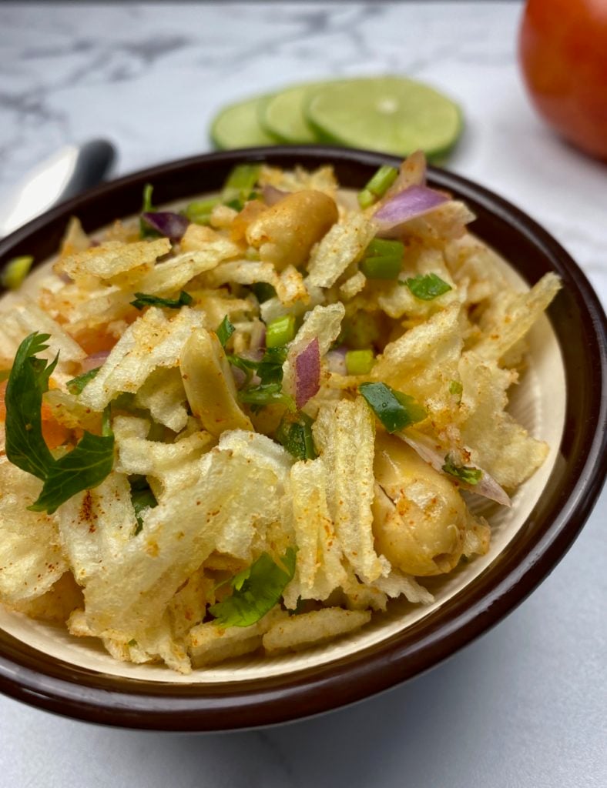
Length of the straight line joining the chopped red onion piece at (439,461) and the lime slice at (385,116) in cm?
Roughly 18.3 centimetres in a straight line.
Looking at this photo, is the chopped red onion piece at (439,461) farther from the camera than the lime slice at (385,116)?
No.
camera to the coriander leaf garnish at (32,439) distance pls
Report lengths in cm.
Maybe 20.6 centimetres.
Quick one: depth of point (215,658) in cm?
Close to 20.9 centimetres.
